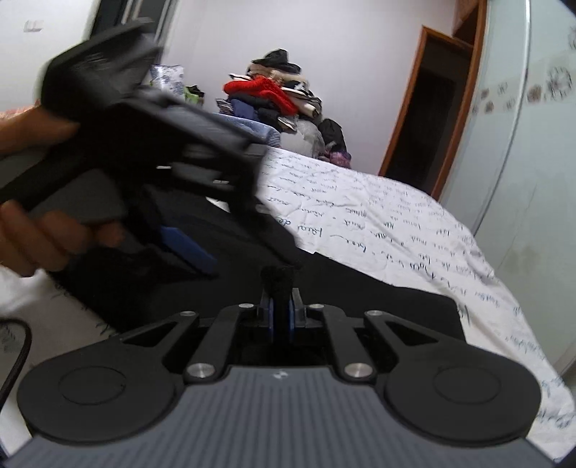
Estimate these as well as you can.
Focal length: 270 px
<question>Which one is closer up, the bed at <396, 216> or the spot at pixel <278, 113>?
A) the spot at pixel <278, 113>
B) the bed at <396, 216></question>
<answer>B</answer>
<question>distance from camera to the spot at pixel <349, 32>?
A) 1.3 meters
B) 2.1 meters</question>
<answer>B</answer>
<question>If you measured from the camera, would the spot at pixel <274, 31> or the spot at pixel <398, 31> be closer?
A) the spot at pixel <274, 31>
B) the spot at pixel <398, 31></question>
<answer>B</answer>
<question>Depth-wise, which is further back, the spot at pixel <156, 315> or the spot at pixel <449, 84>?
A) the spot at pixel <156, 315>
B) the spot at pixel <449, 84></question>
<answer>B</answer>
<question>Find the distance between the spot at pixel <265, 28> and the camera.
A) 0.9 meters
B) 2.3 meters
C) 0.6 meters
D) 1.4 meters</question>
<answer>B</answer>
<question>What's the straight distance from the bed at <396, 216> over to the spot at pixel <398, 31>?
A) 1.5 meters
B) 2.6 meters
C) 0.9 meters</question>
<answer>B</answer>
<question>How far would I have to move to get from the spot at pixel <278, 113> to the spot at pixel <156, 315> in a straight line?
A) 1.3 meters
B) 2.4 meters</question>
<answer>B</answer>
